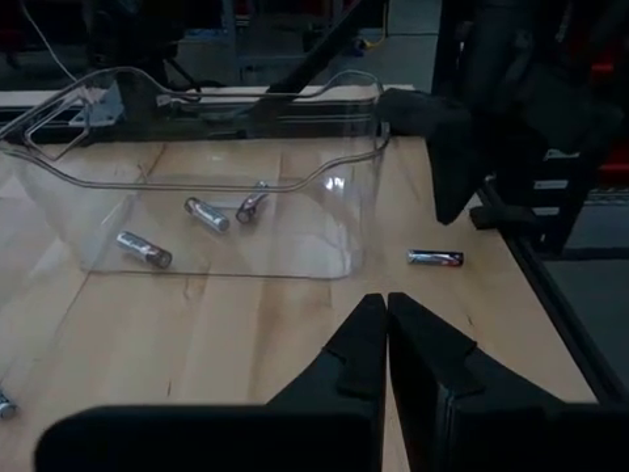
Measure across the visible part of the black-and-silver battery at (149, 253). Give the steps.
Real size ~ 4.0 cm
Edge pixels: (117, 236), (169, 263)
Apparent size = sqrt((169 - 117)**2 + (263 - 236)**2) = 59 px
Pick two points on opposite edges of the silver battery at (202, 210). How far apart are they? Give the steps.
Real size ~ 3.2 cm
Edge pixels: (186, 200), (228, 227)
Apparent size = sqrt((228 - 186)**2 + (227 - 200)**2) = 50 px
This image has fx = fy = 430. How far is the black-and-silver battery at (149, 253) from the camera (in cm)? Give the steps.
Distance = focal length * real size / apparent size = 430 * 4.0 / 59 = 29.2 cm
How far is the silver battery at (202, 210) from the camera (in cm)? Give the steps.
Distance = focal length * real size / apparent size = 430 * 3.2 / 50 = 27.5 cm
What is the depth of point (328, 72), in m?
0.486
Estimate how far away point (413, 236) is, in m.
0.364
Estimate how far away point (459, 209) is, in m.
0.345
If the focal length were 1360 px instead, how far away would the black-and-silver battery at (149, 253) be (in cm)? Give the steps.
Distance = focal length * real size / apparent size = 1360 * 4.0 / 59 = 92.2 cm
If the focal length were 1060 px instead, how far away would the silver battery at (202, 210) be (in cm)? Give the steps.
Distance = focal length * real size / apparent size = 1060 * 3.2 / 50 = 67.8 cm
